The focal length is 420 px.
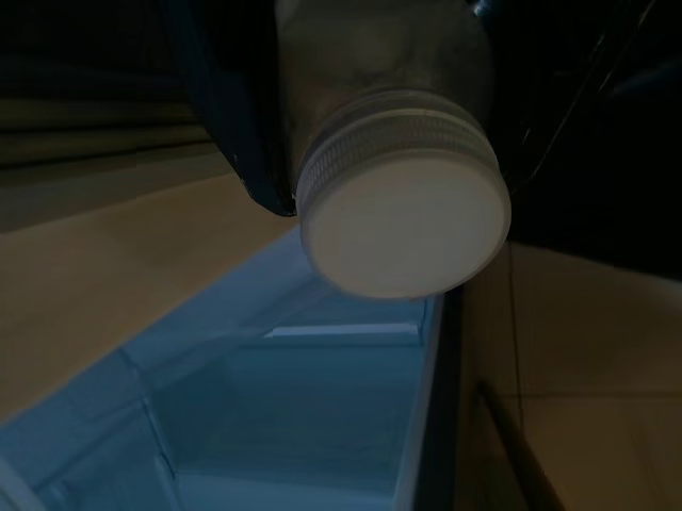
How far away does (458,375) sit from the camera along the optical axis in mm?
344

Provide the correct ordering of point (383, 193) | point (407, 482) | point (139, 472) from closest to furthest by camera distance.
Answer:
1. point (383, 193)
2. point (407, 482)
3. point (139, 472)

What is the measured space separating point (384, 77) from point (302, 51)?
16 mm

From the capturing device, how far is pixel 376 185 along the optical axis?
0.061 meters

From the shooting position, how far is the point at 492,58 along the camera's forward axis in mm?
69

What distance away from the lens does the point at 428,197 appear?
0.204ft

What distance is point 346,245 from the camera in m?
0.067

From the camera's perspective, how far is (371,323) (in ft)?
1.563

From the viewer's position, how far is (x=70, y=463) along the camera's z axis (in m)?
0.472

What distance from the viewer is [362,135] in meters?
0.062

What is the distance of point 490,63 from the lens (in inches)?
2.73

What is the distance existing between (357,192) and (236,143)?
27 mm

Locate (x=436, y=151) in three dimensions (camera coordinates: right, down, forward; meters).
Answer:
(0.013, -0.015, 0.057)

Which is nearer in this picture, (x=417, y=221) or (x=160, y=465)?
(x=417, y=221)

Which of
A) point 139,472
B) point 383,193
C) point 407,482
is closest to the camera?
point 383,193

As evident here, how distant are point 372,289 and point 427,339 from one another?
353mm

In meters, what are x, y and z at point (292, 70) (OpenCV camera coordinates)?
(-0.008, -0.033, 0.071)

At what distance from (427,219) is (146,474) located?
633 millimetres

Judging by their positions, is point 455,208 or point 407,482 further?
point 407,482

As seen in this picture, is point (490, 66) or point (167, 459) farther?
point (167, 459)

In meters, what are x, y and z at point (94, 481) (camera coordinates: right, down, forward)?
(-0.293, 0.257, 0.492)

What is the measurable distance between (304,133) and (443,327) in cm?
37.8

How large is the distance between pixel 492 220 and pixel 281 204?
0.040 meters
